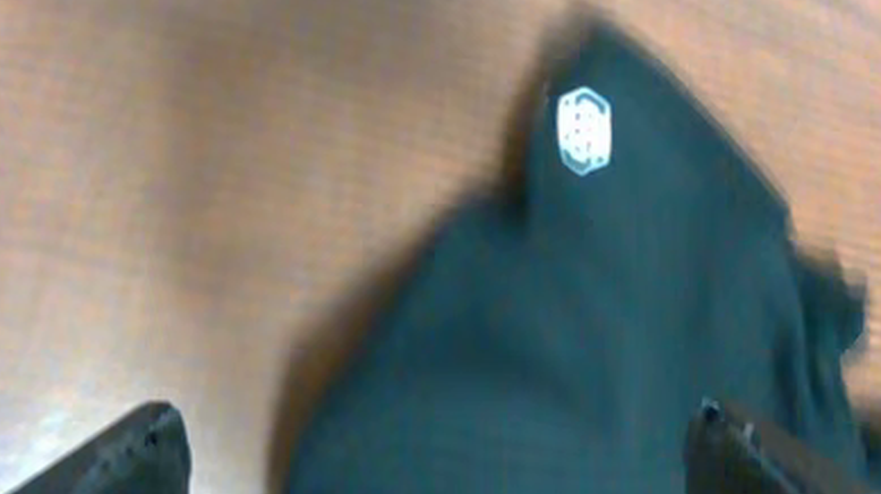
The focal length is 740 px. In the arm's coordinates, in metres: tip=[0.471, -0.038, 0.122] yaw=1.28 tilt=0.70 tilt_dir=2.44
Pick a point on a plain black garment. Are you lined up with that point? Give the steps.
Plain black garment: pixel (612, 297)
Spot straight below the gripper: (293, 366)
Offset right in the picture ≈ 0.102 m
Offset up in the picture ≈ 0.021 m
Picture right, in the arm's axes = (cos(yaw), sin(yaw)) = (cos(1.28), sin(1.28)) = (0.287, 0.958)
Picture up, in the arm's axes = (-sin(yaw), cos(yaw)) = (-0.958, 0.287)
Move = offset right × picture right + offset up × picture up = 0.102 × (0.287, 0.958) + 0.021 × (-0.958, 0.287) = (0.009, 0.104) m
New position = tip + move = (0.471, -0.038) + (0.009, 0.104) = (0.480, 0.066) m
Length of the move = √(0.009² + 0.104²) = 0.104 m
Lined up (within 0.02 m)? 0.104 ≥ 0.02, so no
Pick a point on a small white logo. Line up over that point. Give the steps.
Small white logo: pixel (583, 109)
Spot straight below the gripper: (293, 366)
Offset right in the picture ≈ 0.091 m
Offset up in the picture ≈ 0.084 m
Picture right, in the arm's axes = (cos(yaw), sin(yaw)) = (cos(1.28), sin(1.28)) = (0.287, 0.958)
Picture up, in the arm's axes = (-sin(yaw), cos(yaw)) = (-0.958, 0.287)
Move = offset right × picture right + offset up × picture up = 0.091 × (0.287, 0.958) + 0.084 × (-0.958, 0.287) = (-0.054, 0.111) m
New position = tip + move = (0.471, -0.038) + (-0.054, 0.111) = (0.417, 0.073) m
Length of the move = √((-0.054)² + 0.111²) = 0.123 m
Already lined up (within 0.02 m)? 0.123 ≥ 0.02, so no
